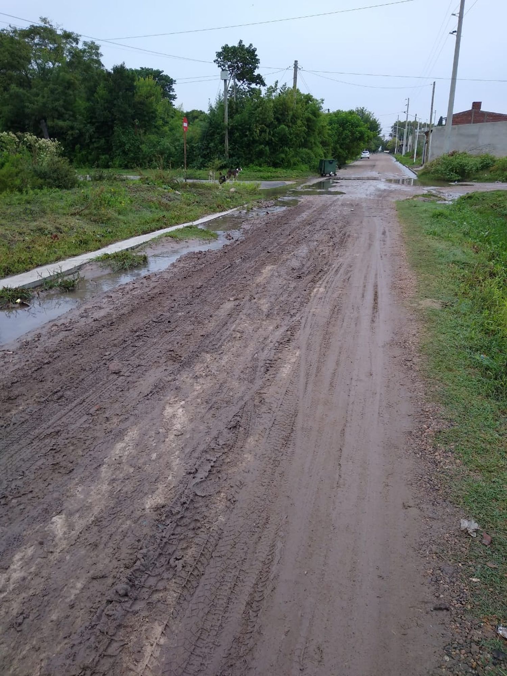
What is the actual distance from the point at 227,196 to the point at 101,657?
788 inches

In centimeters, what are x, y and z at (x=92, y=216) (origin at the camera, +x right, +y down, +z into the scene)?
(-469, -353, 1323)

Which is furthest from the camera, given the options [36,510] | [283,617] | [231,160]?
[231,160]

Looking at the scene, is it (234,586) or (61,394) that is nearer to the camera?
(234,586)

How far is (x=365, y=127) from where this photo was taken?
2186 inches

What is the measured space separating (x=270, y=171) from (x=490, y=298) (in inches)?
1260

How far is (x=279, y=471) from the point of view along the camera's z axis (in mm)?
3488

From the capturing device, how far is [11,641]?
2.28 m

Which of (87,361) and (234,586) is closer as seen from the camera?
(234,586)

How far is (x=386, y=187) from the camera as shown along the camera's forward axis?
26281 millimetres

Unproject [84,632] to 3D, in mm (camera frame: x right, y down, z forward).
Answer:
(-864, 1503, 2322)

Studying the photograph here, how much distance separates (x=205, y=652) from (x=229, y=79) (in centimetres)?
4468

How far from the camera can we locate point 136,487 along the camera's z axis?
3303 mm

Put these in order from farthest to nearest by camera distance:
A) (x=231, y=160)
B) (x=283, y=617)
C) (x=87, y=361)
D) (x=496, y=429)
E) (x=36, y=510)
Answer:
(x=231, y=160), (x=87, y=361), (x=496, y=429), (x=36, y=510), (x=283, y=617)

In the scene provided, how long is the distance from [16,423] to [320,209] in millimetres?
15048

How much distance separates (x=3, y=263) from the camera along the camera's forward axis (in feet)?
28.5

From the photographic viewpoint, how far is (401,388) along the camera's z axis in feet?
15.1

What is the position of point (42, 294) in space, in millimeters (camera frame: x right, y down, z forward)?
(-3604, -746, 7750)

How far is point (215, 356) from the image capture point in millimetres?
5309

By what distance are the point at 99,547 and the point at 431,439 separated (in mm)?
2675

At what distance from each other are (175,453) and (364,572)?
5.50 ft

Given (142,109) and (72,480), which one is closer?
(72,480)

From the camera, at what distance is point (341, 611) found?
8.02ft
